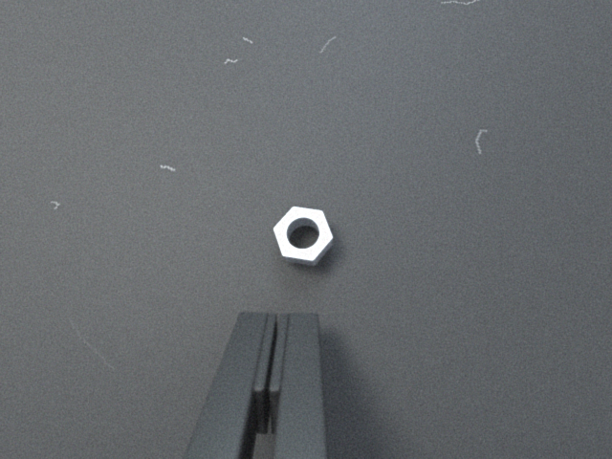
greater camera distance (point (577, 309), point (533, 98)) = point (533, 98)
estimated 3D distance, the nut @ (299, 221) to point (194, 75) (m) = 0.081
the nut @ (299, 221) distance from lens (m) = 0.117
